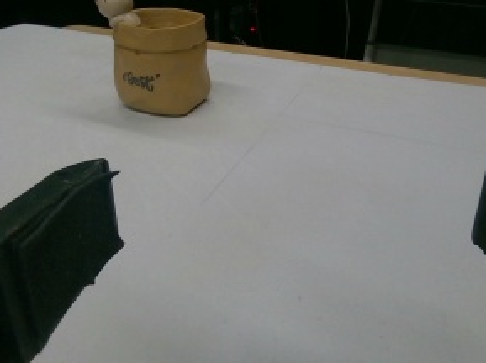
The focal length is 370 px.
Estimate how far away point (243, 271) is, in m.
0.18
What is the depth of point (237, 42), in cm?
202.4
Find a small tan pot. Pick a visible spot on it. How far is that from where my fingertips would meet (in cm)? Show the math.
Where the fingertips would meet: pixel (292, 182), depth ~ 11.2 cm
Small tan pot: pixel (163, 83), depth ~ 30.3 cm
Forward = object depth - fingertip depth = 30.3 - 11.2 = 19.1 cm
Right of the fingertips ~ -9.1 cm
Down from the fingertips ~ -7.1 cm
Distance = sqrt(forward**2 + right**2 + down**2) = sqrt(19.1**2 + (-9.1)**2 + (-7.1)**2) = 22.3 cm
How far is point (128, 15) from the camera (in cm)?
29.2
